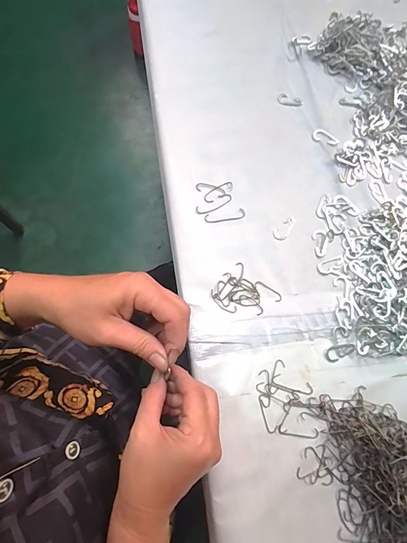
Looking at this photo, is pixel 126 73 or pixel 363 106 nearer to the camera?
pixel 363 106

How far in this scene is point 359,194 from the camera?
0.459m

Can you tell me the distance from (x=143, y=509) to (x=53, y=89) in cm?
180.3

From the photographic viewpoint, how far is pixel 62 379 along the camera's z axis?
37.0 cm

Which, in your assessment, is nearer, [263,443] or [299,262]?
[263,443]

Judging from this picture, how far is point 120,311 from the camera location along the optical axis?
0.849ft

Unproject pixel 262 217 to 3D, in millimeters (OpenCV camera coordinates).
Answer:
(77, -70, 442)

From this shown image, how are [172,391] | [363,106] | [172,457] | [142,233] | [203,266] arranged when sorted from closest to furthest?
[172,457] → [172,391] → [203,266] → [363,106] → [142,233]

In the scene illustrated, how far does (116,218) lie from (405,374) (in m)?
1.186

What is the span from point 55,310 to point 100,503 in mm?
159

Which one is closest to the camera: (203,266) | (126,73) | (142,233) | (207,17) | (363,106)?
(203,266)

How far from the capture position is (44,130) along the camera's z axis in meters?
1.540

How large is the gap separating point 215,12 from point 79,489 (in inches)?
27.38

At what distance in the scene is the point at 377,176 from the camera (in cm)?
47.5

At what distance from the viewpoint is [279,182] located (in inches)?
18.23

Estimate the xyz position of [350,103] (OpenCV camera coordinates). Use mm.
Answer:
(222, -252, 512)

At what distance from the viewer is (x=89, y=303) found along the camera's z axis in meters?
0.251

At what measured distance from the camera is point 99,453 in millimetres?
284

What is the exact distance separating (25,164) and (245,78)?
4.193ft

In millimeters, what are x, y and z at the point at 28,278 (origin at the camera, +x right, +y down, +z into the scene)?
(-146, 6, 274)

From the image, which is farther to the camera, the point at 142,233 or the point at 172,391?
the point at 142,233

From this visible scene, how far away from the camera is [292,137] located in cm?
49.2

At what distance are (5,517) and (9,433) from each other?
57 mm
